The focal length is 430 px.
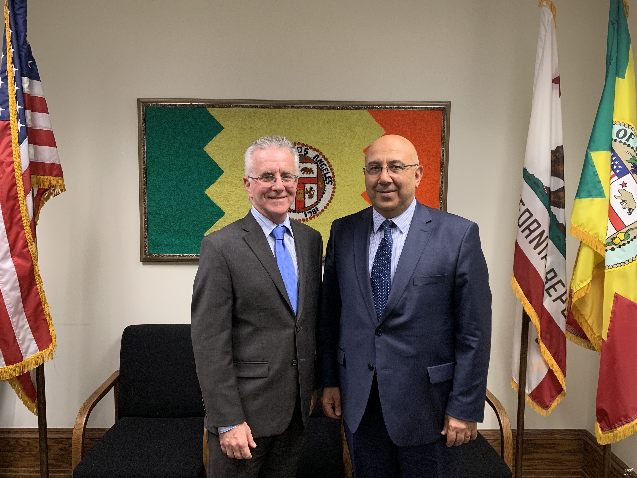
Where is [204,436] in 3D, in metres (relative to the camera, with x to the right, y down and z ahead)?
(-0.52, 0.90, 1.98)

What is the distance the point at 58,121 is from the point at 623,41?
292cm

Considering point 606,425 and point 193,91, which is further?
point 193,91

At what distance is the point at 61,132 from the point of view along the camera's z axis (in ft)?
8.04

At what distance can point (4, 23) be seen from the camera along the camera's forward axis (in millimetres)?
2340

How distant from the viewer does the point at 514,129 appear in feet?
8.16

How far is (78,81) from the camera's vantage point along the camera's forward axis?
7.94 feet

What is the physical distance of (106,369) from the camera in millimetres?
2580

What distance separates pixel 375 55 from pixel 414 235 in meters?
1.37

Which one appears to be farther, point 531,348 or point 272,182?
point 531,348

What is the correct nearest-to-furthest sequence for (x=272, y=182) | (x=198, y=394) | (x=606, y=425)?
(x=272, y=182)
(x=606, y=425)
(x=198, y=394)

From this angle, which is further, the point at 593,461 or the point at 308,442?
the point at 593,461

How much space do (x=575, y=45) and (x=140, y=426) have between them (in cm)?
317

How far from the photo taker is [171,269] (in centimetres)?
253

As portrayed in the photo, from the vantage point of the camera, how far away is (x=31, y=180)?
203 centimetres

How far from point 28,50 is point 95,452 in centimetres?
190

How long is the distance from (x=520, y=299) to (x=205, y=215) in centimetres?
174

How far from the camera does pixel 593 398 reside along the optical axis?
2.57 m

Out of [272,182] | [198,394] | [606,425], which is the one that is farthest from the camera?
[198,394]

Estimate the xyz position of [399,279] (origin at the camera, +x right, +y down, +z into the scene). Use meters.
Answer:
(0.28, 0.14, 1.47)

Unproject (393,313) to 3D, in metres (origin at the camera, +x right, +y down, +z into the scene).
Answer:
(0.26, 0.25, 1.47)

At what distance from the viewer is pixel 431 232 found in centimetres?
152

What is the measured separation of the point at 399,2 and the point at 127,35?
1.53 meters
